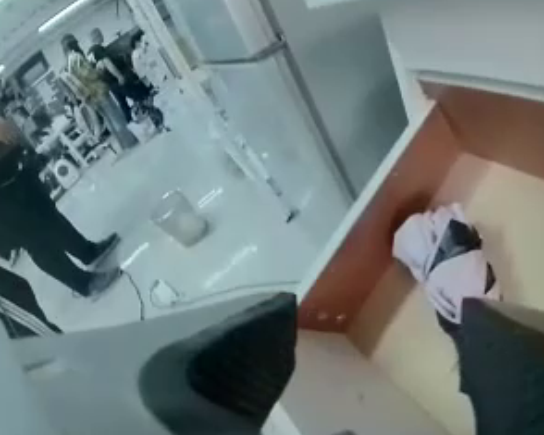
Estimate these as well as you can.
Comparing how far the point at (533, 95) and the umbrella seen at (448, 260) are from the camera, the nearer is the point at (533, 95).
The range from the camera to the point at (206, 289) is 130.7 cm.
Relative to the camera, the point at (126, 139) sits at a depth of 223.6 cm.
The depth gap between the point at (504, 39) and the farther point at (215, 21) is 27.7 cm.
In this image, the depth of the point at (258, 385) is roughly 8.3 cm.
In camera coordinates, the point at (219, 24) has a depth of 37.7 cm.
